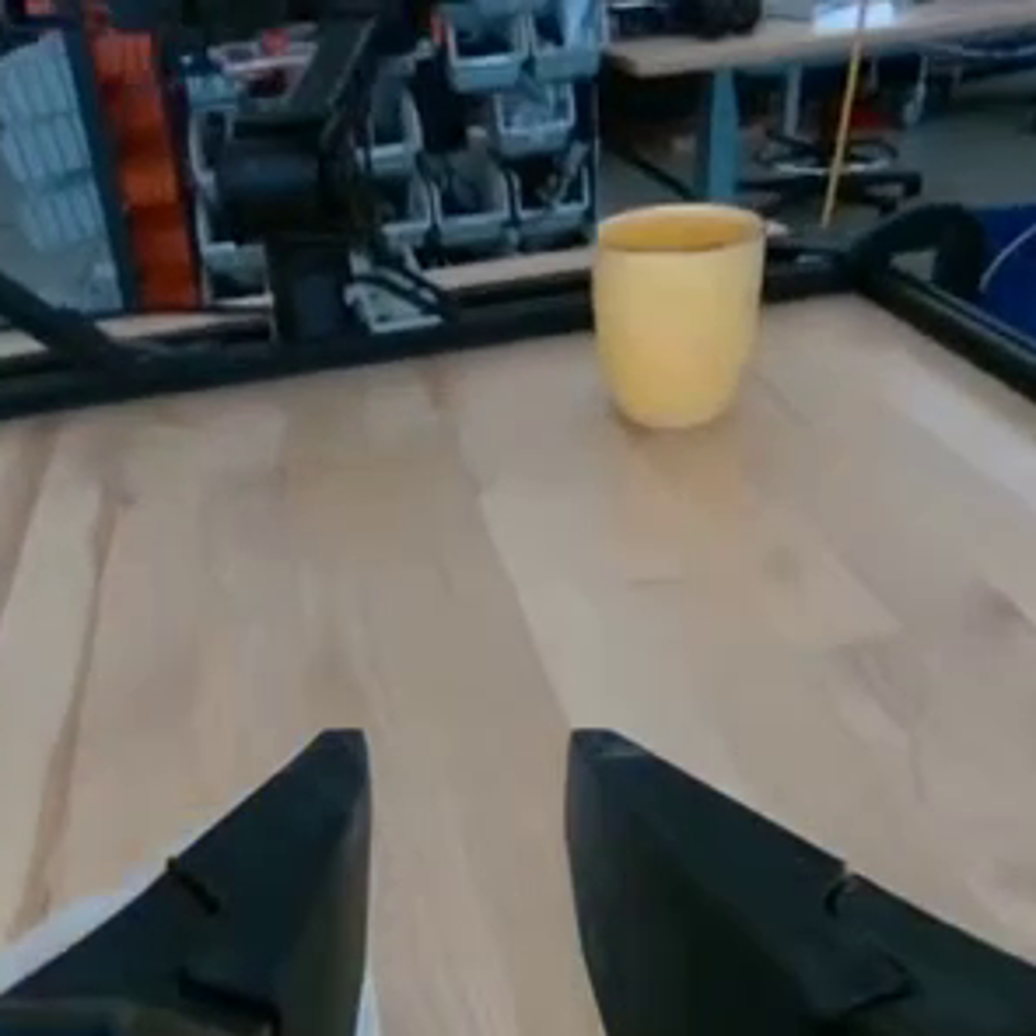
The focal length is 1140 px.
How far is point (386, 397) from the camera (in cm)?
70.8
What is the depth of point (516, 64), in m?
2.12
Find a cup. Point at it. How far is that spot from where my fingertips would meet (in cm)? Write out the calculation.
Where the fingertips would meet: at (464, 775), depth ≈ 10.9 cm
Cup: at (677, 253), depth ≈ 55.6 cm
Ahead = object depth - fingertip depth = 55.6 - 10.9 = 44.7 cm
Right of the fingertips ≈ 14.8 cm
Down from the fingertips ≈ -18.0 cm
Total distance = √(ahead² + right² + down²) = √(44.7² + 14.8² + (-18.0)²) = 50.4 cm
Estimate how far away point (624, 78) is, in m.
2.15
